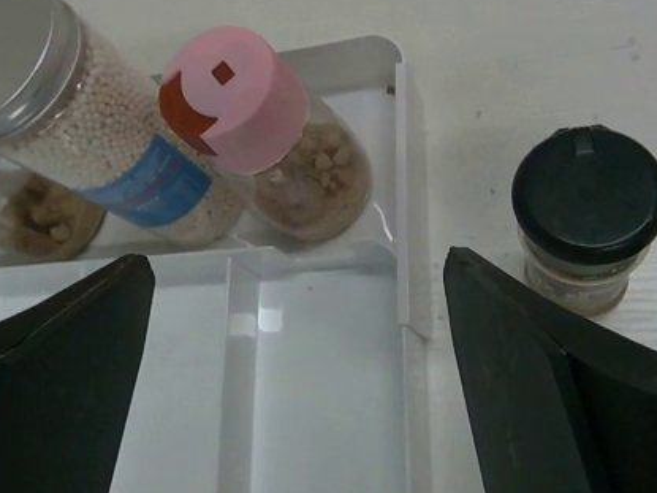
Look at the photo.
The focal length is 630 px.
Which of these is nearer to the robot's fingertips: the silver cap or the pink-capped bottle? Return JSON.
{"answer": "pink-capped bottle"}
